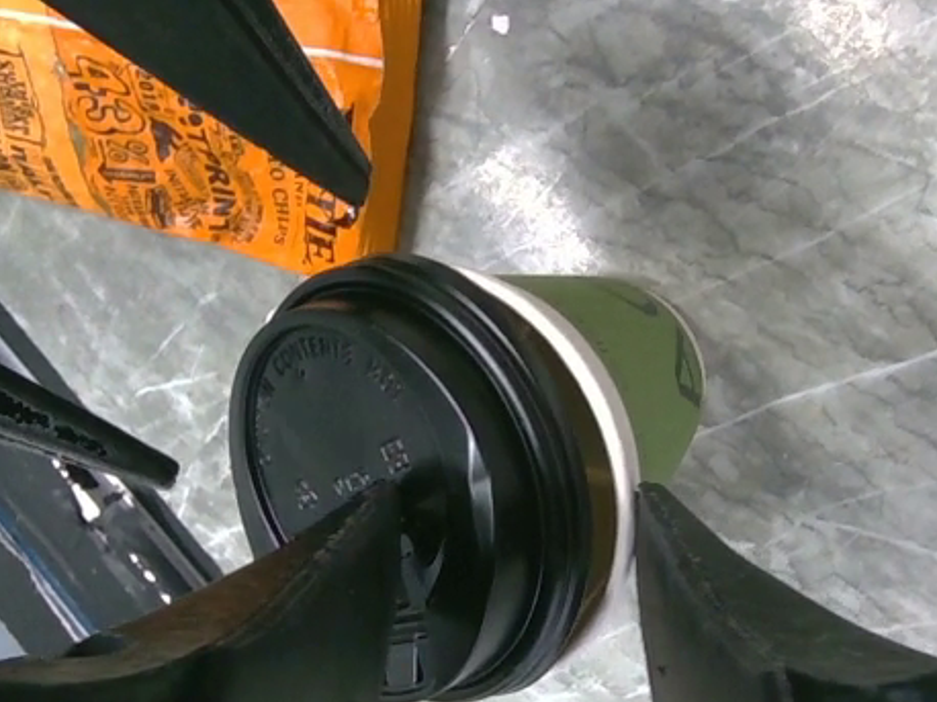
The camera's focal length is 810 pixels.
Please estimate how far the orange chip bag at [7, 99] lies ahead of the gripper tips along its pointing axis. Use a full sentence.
Measured along the approach axis, the fingertips are short of the orange chip bag by 7.6 in.
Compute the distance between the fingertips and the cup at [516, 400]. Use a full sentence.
The gap from the gripper tips to the cup at [516, 400] is around 0.9 in.
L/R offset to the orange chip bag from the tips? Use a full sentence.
Measured sideways from the fingers, the position of the orange chip bag is 7.8 in to the left.
